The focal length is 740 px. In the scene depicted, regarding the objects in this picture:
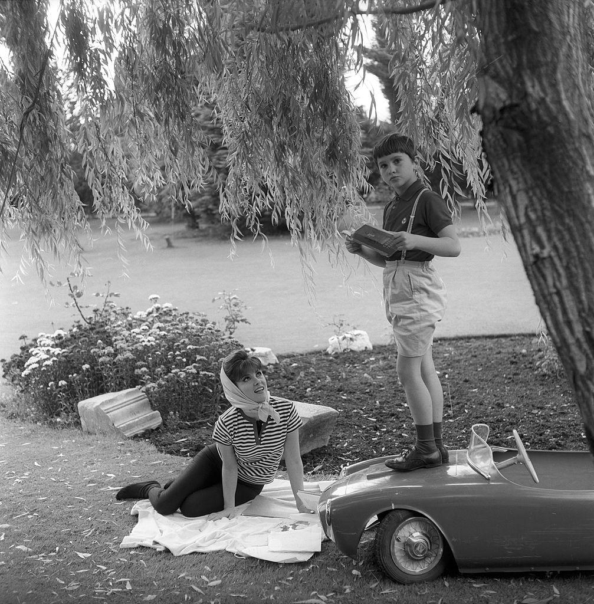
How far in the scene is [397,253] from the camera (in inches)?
139

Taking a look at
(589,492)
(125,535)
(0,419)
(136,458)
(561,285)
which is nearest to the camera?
(561,285)

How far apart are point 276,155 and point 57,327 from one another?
774 cm

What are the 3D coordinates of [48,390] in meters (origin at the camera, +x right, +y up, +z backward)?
(-2.17, -0.77, -6.48)

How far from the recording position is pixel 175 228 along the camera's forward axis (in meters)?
20.2

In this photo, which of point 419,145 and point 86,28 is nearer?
point 86,28

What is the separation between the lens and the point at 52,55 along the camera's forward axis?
10.8 feet

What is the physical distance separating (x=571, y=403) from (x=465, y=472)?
295 centimetres

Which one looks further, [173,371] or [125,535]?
[173,371]

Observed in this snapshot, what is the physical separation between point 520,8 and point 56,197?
244 centimetres

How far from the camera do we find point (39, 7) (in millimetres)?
3023

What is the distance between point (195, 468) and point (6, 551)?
102 cm

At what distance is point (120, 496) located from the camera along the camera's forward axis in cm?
438

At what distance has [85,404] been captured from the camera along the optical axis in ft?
19.4

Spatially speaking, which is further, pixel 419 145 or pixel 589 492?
pixel 419 145

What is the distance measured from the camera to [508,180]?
2.00 meters

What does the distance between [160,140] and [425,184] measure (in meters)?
1.45

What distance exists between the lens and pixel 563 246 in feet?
6.40

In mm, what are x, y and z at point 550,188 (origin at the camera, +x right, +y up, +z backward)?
(665, 297, -1946)

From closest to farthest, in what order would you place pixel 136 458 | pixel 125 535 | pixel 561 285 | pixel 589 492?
pixel 561 285 < pixel 589 492 < pixel 125 535 < pixel 136 458

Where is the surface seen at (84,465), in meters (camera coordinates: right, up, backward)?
(-1.47, -1.12, -5.12)

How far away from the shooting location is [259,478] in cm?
403

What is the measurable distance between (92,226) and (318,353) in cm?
412
